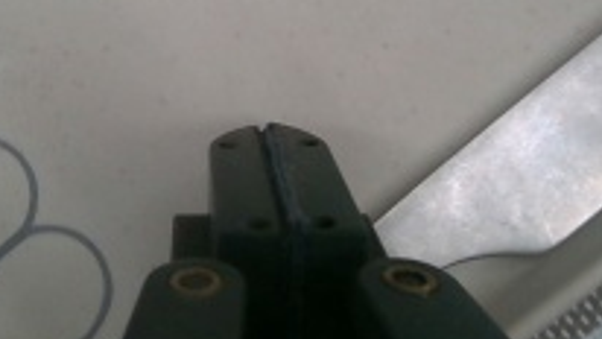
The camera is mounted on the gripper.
**the depth at point (334,13)?**
The depth of point (334,13) is 11.2 centimetres.

**Guess how far point (384,232) is from the lens.**
Point (384,232) lies at roughly 11.1 centimetres from the camera.

**Straight-line distance, point (130,296) to point (384,232)?**
The actual distance between point (130,296) and point (384,232) is close to 4.6 centimetres.

